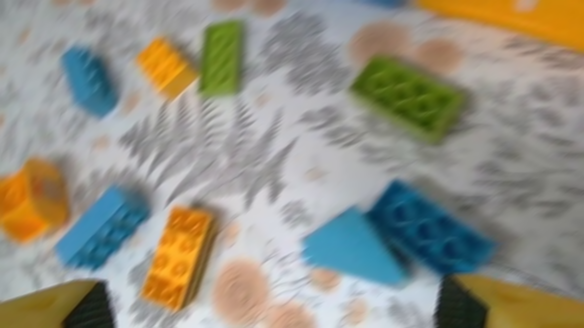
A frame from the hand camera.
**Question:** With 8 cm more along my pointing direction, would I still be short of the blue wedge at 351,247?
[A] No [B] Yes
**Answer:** B

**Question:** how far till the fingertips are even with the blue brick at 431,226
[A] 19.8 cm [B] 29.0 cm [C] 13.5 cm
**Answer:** C

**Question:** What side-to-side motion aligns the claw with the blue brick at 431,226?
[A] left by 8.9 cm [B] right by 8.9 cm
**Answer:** B

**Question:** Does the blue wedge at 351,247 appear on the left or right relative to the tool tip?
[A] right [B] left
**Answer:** A

